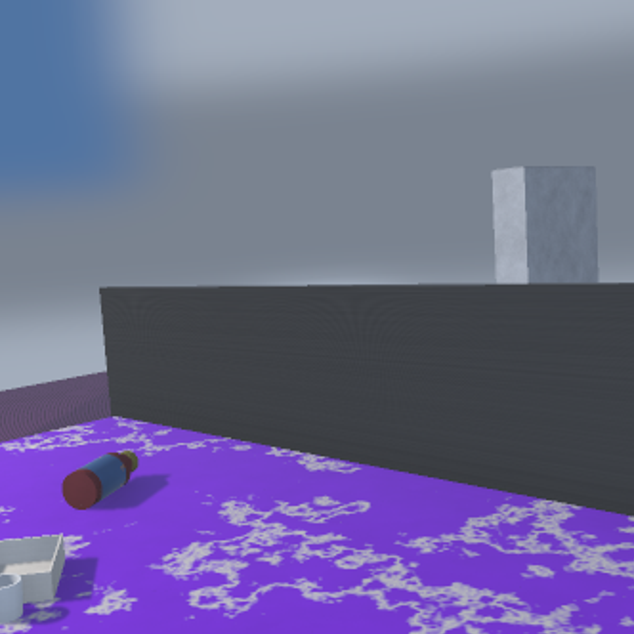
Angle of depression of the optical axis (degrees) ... 6
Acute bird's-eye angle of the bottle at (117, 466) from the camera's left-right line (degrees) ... 76
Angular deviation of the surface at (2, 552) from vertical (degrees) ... 1
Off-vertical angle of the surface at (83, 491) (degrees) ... 0
